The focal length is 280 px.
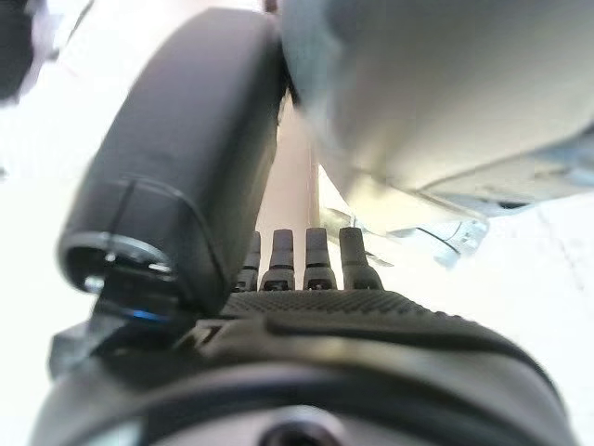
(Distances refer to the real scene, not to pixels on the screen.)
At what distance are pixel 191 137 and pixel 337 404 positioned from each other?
5.5cm

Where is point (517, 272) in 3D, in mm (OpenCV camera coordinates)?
(439, 92, 505)

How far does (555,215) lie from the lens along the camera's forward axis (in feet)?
1.646

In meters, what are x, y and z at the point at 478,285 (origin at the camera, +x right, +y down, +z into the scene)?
(0.373, 0.117, 0.513)

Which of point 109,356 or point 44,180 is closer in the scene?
point 109,356

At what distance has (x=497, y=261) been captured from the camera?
51.1 centimetres

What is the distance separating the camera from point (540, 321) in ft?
1.622

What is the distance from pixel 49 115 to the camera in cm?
34.3

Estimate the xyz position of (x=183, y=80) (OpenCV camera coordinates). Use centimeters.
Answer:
(-2.1, -3.2, 6.3)

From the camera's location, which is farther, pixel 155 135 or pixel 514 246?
pixel 514 246

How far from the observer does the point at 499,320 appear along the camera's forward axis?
0.506 m

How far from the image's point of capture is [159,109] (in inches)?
2.32

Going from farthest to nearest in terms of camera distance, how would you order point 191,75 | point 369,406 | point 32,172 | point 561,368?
point 561,368
point 32,172
point 191,75
point 369,406

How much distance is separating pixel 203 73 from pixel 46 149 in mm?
382

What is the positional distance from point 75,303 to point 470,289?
0.622 m

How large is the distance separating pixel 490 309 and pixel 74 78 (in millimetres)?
749

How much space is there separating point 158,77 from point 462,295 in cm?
60.9

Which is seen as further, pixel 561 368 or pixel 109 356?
pixel 561 368

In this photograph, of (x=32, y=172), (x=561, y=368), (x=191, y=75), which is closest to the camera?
(x=191, y=75)

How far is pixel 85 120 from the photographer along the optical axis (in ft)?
1.150

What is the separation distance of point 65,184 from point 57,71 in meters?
0.146

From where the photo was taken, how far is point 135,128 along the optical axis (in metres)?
0.056

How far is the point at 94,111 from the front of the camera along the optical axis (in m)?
0.355
